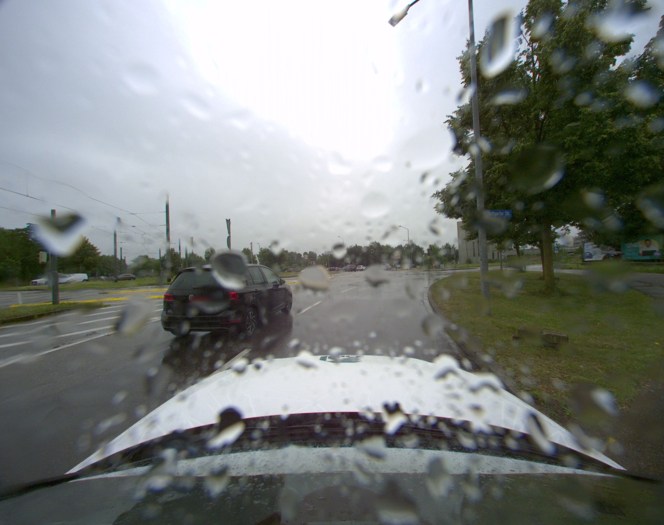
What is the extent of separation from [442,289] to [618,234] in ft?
122

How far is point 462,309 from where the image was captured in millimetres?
7189

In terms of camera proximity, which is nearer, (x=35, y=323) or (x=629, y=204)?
(x=35, y=323)

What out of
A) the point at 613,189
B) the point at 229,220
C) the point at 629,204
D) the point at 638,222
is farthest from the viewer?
the point at 629,204

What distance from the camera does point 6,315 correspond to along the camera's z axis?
700 centimetres

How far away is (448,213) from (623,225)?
3297cm

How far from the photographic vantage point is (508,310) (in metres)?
7.02

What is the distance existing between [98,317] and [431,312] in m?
10.2

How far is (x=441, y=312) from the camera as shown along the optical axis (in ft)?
22.8

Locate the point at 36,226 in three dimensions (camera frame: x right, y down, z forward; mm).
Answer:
(-67108, -7700, 55605)

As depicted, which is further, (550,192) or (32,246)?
(32,246)

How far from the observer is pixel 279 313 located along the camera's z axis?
7443 mm

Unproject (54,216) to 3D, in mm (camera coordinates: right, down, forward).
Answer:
(-10327, -1594, 9101)

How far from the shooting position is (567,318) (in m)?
6.11

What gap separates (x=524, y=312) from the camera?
6698mm

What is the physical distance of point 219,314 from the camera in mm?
4470

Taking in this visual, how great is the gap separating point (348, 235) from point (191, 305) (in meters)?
33.0

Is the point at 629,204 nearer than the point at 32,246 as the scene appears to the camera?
Yes

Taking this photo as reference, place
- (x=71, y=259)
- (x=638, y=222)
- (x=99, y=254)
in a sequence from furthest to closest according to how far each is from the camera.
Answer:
1. (x=99, y=254)
2. (x=71, y=259)
3. (x=638, y=222)

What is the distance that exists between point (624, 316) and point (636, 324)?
2.88ft

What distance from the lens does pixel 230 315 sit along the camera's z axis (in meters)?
4.56

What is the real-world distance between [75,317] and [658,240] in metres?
47.3

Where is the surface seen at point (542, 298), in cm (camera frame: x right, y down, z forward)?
(765, 136, 924)
